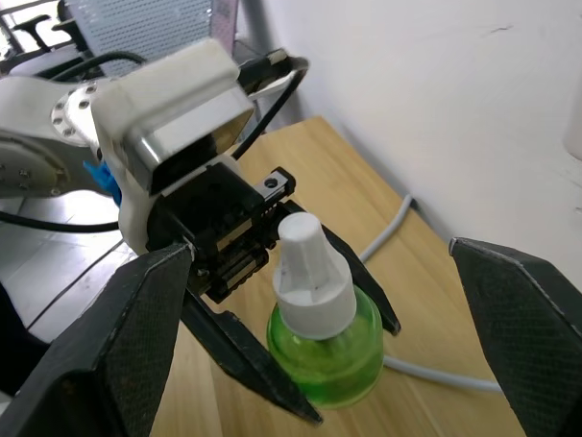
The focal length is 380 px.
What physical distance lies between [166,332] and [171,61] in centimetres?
7.4

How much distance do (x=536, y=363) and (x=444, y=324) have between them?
25.8cm

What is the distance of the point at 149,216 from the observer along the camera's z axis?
16.7cm

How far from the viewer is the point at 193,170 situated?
152mm

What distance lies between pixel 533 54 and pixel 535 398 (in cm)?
21.3

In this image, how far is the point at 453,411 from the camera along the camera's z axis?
0.261m

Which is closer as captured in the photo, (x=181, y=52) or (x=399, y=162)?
(x=181, y=52)

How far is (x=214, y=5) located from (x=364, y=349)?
104.8 centimetres

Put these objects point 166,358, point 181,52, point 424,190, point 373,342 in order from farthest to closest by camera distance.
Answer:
1. point 424,190
2. point 373,342
3. point 181,52
4. point 166,358

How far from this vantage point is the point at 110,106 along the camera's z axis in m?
0.104

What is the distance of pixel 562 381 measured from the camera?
0.209 feet

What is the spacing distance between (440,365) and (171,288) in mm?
260

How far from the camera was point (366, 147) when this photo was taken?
52.7cm

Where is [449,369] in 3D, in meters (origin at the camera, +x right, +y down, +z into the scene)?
(0.119, 0.113, 0.281)

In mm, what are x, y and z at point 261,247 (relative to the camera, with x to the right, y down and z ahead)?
(-14, 14, 182)

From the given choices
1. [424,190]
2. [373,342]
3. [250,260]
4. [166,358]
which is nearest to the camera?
[166,358]

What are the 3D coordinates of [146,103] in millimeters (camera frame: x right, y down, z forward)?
(-40, -32, 103)

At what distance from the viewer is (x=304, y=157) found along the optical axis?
53.1 centimetres

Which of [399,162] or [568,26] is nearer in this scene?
[568,26]

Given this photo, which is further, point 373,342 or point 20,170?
point 20,170

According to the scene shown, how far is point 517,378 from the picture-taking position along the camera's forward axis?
7.6cm

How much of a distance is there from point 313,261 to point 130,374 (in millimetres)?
71

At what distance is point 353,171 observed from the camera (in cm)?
48.4
